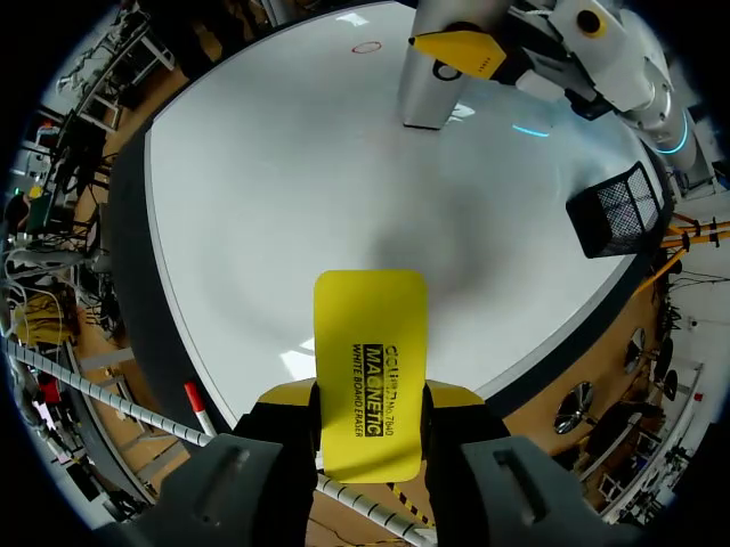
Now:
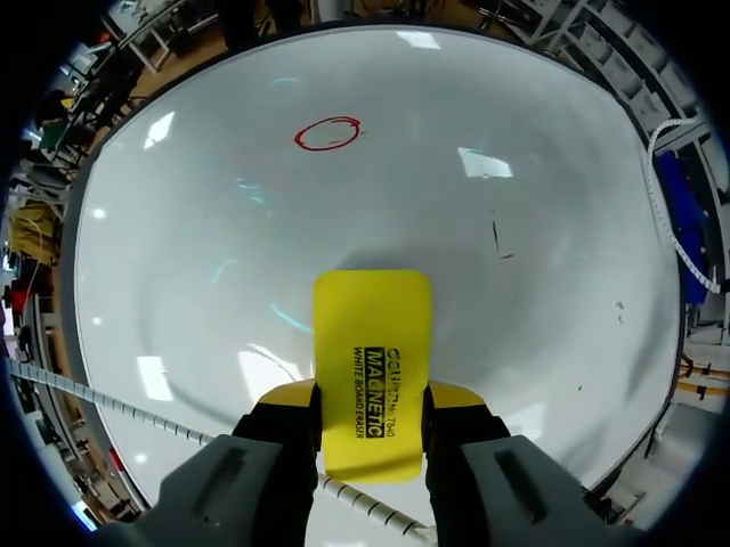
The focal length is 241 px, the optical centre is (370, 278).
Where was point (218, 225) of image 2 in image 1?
[327, 82]
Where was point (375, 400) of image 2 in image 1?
moved
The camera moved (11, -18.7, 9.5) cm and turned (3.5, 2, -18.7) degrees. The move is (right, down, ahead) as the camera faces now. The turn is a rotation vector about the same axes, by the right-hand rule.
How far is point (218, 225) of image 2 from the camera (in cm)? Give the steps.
Match in image 1: (327, 82)
Lens distortion: too large to triangulate
Estimated depth: about 12.4 cm
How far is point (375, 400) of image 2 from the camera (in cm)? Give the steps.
Match in image 1: it moved, so can't triangulate
Estimated depth: about 8.7 cm
